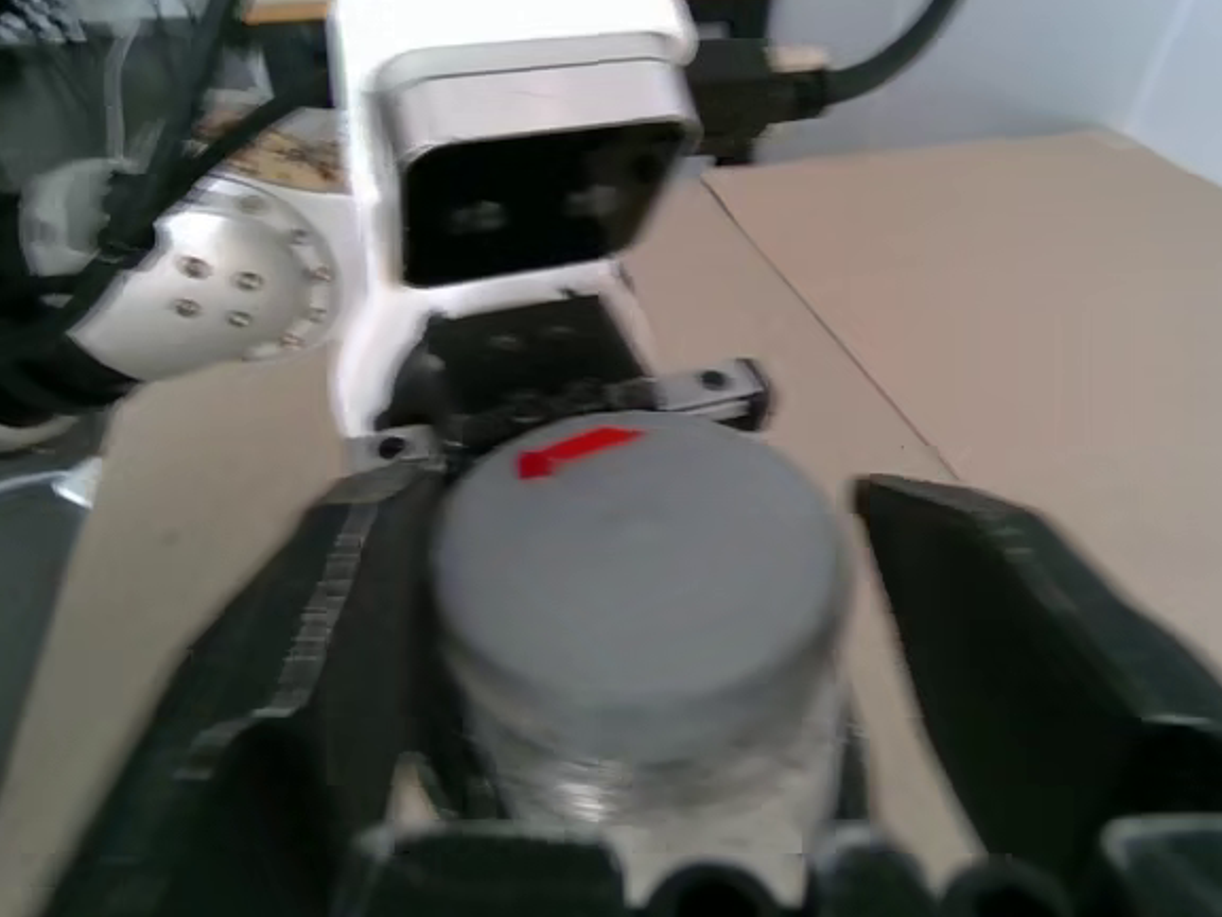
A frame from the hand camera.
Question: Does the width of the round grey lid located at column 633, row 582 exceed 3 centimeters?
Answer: yes

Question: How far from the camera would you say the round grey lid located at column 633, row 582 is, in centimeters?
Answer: 8.9 centimeters

